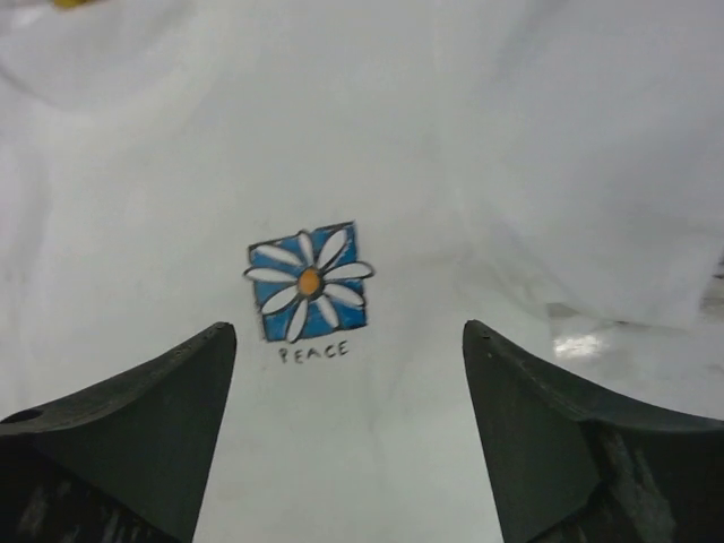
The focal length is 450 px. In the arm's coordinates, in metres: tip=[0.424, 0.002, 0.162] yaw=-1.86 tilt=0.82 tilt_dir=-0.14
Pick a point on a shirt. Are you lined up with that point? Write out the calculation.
Shirt: pixel (348, 328)
Spot straight below the gripper: (388, 289)
Gap right in the picture ≈ -0.026 m
Gap up in the picture ≈ -0.027 m
Picture right, in the arm's axes = (cos(yaw), sin(yaw)) = (cos(-1.86), sin(-1.86)) = (-0.285, -0.958)
Picture up, in the arm's axes = (-sin(yaw), cos(yaw)) = (0.958, -0.285)
Move = gap right * picture right + gap up * picture up = -0.026 * (-0.285, -0.958) + (-0.027) * (0.958, -0.285) = (-0.018, 0.033) m
New position = tip + move = (0.424, 0.002) + (-0.018, 0.033) = (0.406, 0.035) m
Length of the move = sqrt((-0.018)^2 + 0.033^2) = 0.038 m
Lined up (within 0.02 m)? 0.038 >= 0.02, so no
